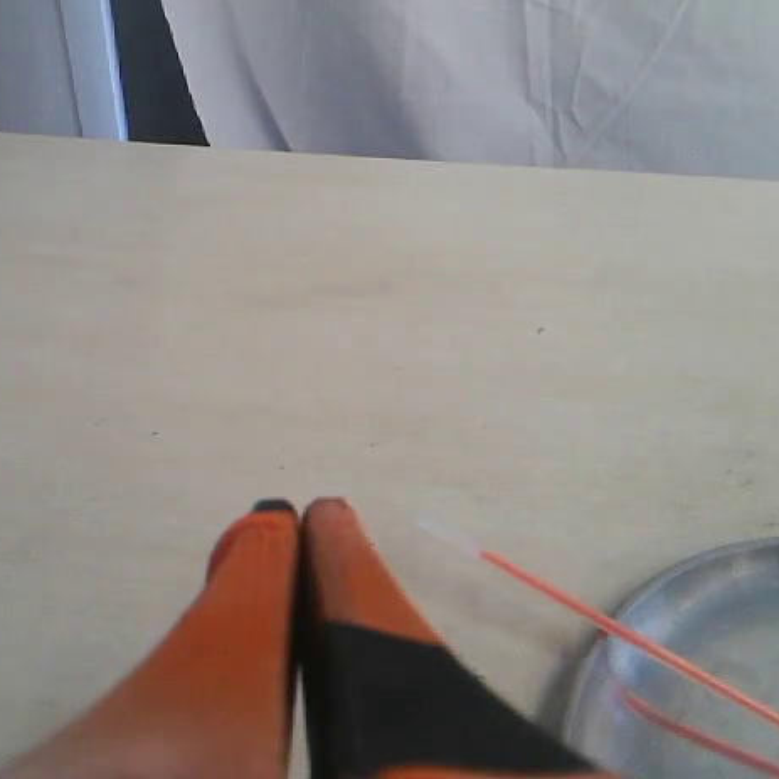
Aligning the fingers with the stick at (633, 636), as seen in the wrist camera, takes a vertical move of 129mm down.
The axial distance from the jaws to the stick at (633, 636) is 137mm.
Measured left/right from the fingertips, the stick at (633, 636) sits 117mm to the right.
